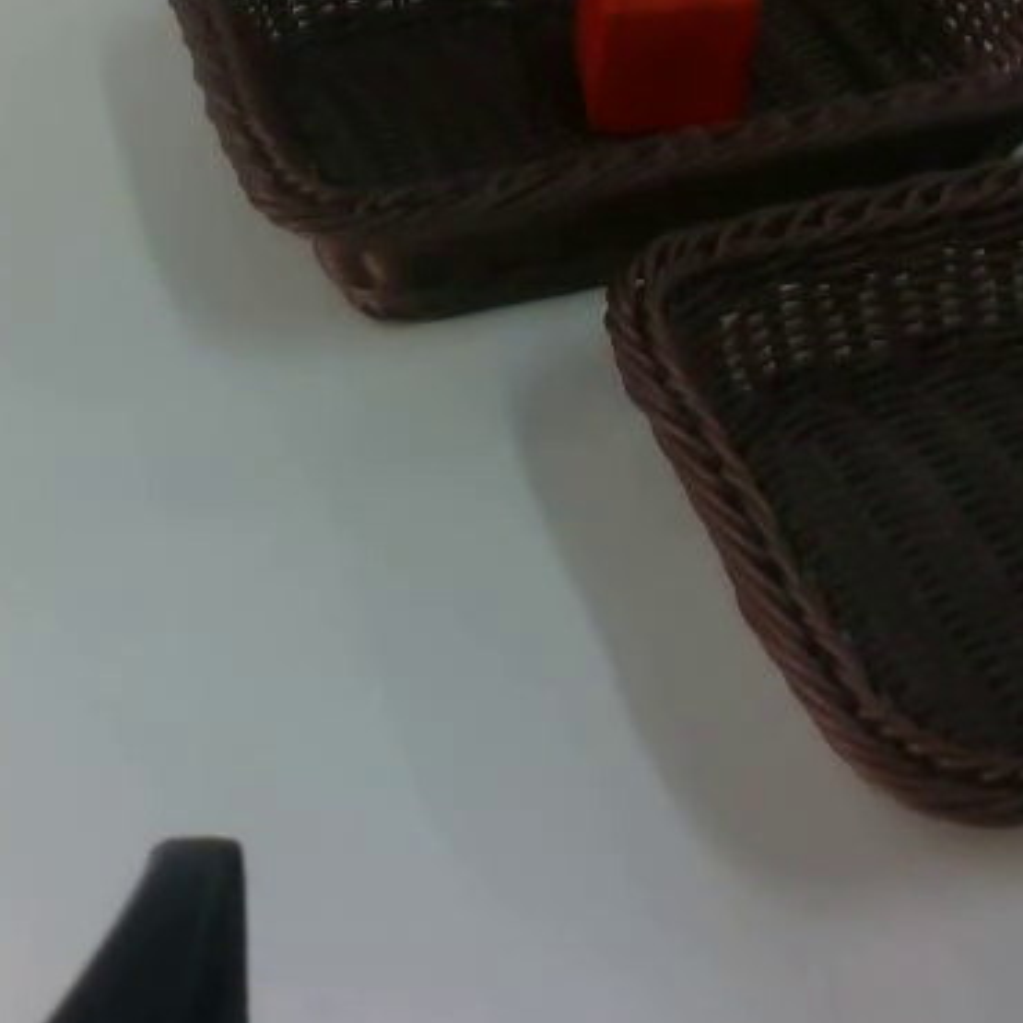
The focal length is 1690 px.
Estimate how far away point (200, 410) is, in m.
0.533
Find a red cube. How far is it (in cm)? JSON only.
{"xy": [670, 23], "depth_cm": 54.2}
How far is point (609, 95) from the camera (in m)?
0.564
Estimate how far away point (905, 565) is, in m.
0.465
